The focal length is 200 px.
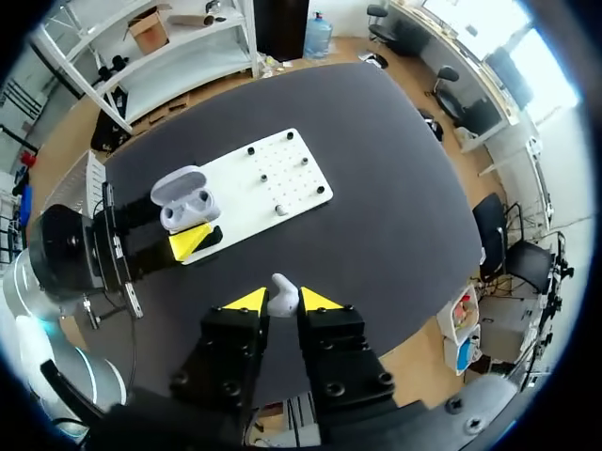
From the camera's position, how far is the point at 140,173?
1.106 ft

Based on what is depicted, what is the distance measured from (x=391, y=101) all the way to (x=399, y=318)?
1.712ft

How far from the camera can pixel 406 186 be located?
1.202ft

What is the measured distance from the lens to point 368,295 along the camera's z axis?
324 millimetres

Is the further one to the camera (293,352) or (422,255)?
(422,255)

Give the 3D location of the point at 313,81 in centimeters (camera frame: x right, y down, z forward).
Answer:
(6.0, -34.0, 40.2)

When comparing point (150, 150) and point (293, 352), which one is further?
point (150, 150)

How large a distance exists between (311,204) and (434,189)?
0.999 ft

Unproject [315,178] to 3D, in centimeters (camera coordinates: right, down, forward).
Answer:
(4.7, -7.2, 35.0)

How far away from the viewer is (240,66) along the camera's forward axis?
3.638 ft

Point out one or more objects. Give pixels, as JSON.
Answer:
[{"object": "white earbud", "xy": [282, 293]}]

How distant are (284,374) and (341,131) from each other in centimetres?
49.7

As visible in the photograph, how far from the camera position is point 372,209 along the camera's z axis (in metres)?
0.352

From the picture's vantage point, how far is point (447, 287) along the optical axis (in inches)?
13.16

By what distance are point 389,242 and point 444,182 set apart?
240 mm

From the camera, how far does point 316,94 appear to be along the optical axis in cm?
39.4

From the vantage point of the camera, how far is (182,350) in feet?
0.919
